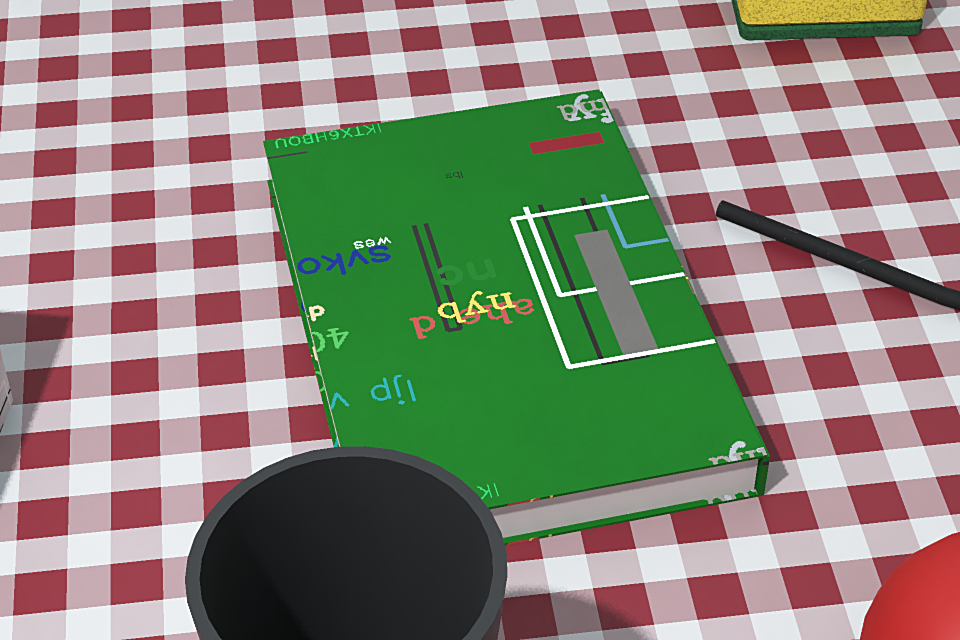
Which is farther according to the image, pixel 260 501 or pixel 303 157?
pixel 303 157

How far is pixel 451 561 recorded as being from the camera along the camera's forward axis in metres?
0.430

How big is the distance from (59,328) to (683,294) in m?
0.195

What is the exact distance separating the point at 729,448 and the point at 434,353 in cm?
9.2

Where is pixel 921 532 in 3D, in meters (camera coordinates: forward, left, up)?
(0.550, -0.125, -0.060)

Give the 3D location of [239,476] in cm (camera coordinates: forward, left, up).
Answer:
(56.6, 7.0, -4.6)

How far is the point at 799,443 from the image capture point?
574 millimetres

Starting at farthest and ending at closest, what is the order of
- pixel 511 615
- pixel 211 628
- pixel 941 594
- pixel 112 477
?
pixel 112 477
pixel 511 615
pixel 941 594
pixel 211 628

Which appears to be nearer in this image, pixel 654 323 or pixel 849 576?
pixel 849 576

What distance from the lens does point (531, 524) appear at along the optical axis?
0.547 m

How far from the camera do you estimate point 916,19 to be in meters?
0.710

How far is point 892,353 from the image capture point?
60.0 centimetres

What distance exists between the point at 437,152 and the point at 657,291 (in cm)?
9.5

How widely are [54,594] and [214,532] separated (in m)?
0.144

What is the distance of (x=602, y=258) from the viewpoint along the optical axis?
60.4 cm

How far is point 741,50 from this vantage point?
2.328 feet

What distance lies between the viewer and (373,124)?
0.651m
